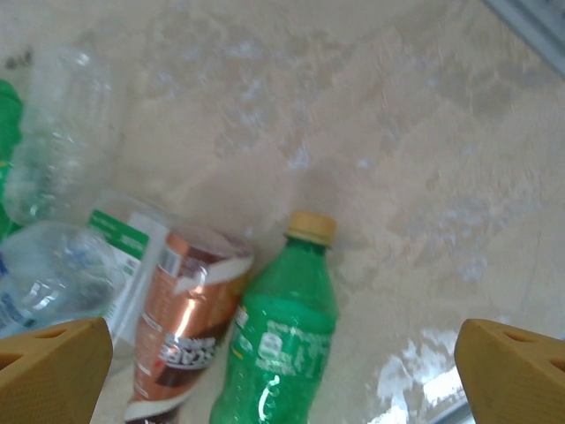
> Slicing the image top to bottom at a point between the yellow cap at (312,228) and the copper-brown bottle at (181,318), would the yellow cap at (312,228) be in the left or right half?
right
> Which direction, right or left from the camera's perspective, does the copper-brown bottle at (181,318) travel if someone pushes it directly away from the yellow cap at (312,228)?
left
